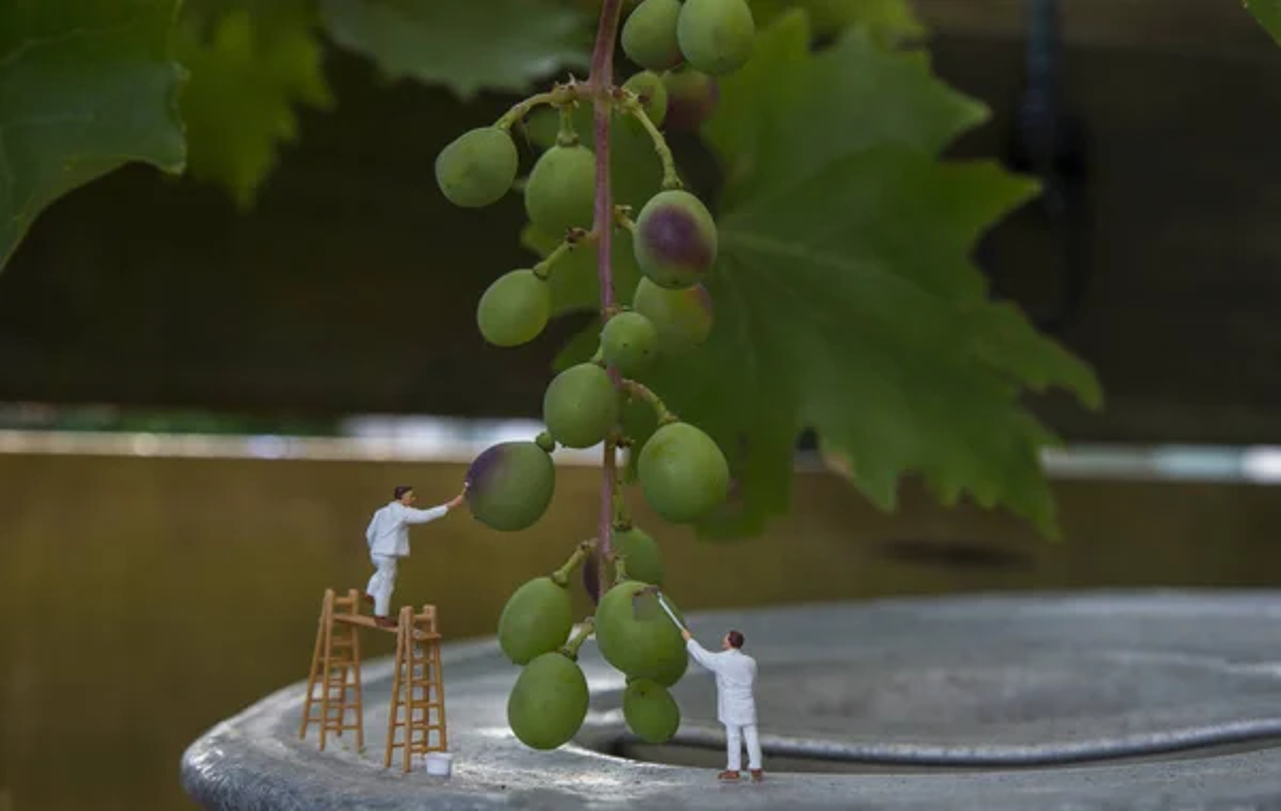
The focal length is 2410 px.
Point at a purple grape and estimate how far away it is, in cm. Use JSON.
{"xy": [675, 240], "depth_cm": 30.8}
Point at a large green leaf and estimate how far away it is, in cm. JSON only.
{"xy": [863, 291], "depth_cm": 46.2}
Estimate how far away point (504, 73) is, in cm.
49.4
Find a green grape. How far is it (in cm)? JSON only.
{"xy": [639, 637], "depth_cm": 31.0}
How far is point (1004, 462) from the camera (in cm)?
44.5
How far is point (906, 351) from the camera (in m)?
0.46
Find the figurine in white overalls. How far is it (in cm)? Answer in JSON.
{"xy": [733, 701], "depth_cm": 32.1}
